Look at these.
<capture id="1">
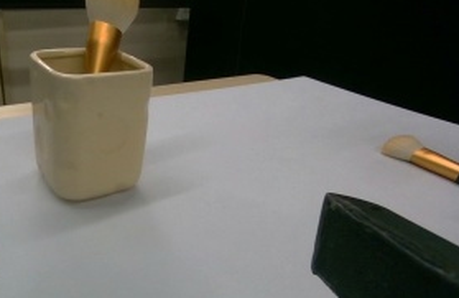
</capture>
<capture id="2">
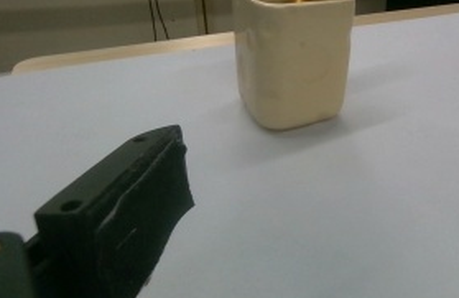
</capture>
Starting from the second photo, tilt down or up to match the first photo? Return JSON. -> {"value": "up"}
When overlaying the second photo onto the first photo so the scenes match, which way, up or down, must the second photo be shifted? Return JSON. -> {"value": "down"}
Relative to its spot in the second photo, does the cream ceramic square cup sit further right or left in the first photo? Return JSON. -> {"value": "left"}
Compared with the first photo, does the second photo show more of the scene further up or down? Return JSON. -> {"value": "down"}
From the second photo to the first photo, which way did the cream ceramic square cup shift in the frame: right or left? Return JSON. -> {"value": "left"}
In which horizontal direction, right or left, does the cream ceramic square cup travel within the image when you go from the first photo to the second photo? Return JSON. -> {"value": "right"}
